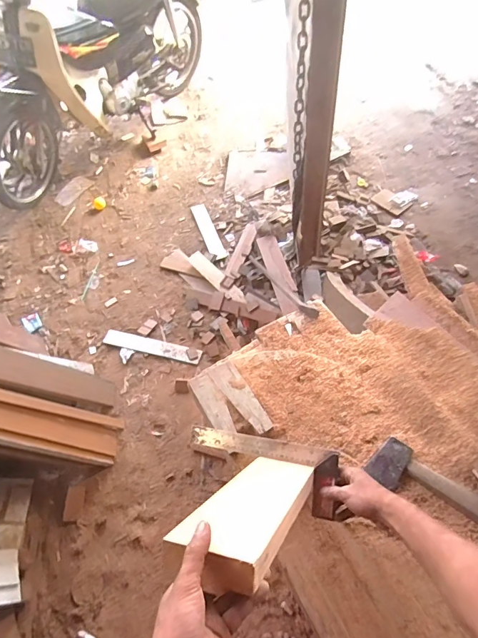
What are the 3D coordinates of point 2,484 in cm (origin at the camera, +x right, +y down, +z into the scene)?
(-86.6, 60.8, 144.0)

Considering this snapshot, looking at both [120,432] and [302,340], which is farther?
[120,432]

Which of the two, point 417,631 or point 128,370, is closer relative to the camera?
point 417,631

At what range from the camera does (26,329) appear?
6.083 ft

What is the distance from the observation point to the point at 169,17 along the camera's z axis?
2.319 meters

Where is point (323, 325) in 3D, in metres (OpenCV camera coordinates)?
(0.221, 0.016, 1.045)

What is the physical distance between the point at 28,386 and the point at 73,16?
1824 millimetres

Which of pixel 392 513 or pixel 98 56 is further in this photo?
pixel 98 56

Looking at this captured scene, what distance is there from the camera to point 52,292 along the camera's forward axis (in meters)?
1.988

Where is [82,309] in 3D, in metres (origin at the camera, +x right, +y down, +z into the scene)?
(-0.755, -0.045, 1.912)

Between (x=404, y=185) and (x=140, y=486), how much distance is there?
2.052 meters

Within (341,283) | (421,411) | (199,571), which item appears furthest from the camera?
(341,283)

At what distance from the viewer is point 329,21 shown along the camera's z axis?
953mm

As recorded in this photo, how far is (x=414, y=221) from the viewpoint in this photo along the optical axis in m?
2.206

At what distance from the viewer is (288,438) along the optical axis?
2.861 ft

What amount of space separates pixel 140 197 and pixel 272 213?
812 millimetres

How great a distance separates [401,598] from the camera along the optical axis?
2.261ft

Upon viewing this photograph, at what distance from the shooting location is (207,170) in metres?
2.424

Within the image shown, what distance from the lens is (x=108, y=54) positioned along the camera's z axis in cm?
214.9

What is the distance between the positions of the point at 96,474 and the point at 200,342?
65.5 centimetres

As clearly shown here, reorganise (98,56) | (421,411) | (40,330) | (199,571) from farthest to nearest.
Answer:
(98,56) → (40,330) → (421,411) → (199,571)

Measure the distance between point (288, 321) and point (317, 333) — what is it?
0.287 feet

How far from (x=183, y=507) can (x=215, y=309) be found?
2.689ft
